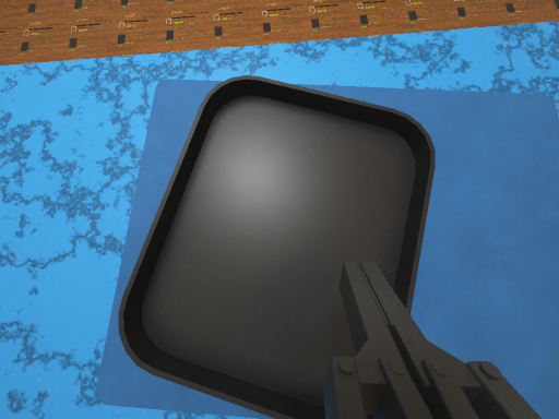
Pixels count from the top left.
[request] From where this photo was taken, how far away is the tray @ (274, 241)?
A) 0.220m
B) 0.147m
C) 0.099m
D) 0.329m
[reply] A)
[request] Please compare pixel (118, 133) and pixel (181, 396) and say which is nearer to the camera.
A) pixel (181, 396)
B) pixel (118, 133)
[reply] A)
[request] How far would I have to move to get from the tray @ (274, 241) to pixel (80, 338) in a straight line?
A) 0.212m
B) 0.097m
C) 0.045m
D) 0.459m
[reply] A)
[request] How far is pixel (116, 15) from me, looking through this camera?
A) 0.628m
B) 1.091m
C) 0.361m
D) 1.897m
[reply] B)
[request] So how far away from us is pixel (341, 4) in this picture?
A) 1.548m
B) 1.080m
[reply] B)
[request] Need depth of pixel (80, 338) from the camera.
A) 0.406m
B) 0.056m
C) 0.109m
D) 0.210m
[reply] D)
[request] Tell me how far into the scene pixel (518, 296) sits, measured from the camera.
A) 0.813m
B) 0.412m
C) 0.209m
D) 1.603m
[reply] C)
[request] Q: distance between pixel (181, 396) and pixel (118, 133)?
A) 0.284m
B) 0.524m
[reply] A)
